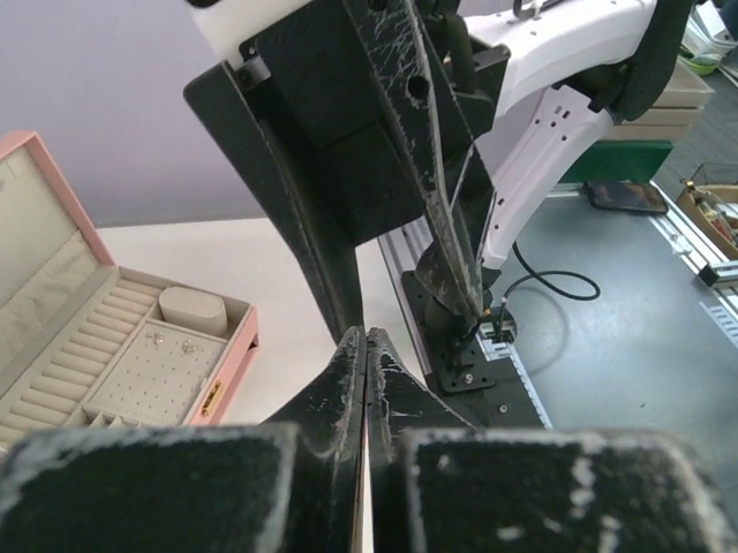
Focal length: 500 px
Tell me if pixel (203,133) is farther away than pixel (355,451).
Yes.
Can you tell how far pixel (58,204) is from the camera? Use mm. Tell me briefly.
About 505 mm from the camera.
Where along the depth axis is pixel (44,408), counting from the camera? Use mm. Answer in a sentence.
Its depth is about 454 mm.
Pixel (107,213) and pixel (113,73): which of them is farther from the lens? Answer in a sentence.
I think pixel (107,213).
how far pixel (113,73) from pixel (490,51)
Use mm. Answer in a sentence.
It comes to 517 mm.
Next, the distance between pixel (58,204) and pixel (203,133). Use mm. Tell me briefly.
~264 mm
In this picture, how far from the camera is pixel (490,51)? Use mm. Tell me briefly.
Somewhere near 330 mm.
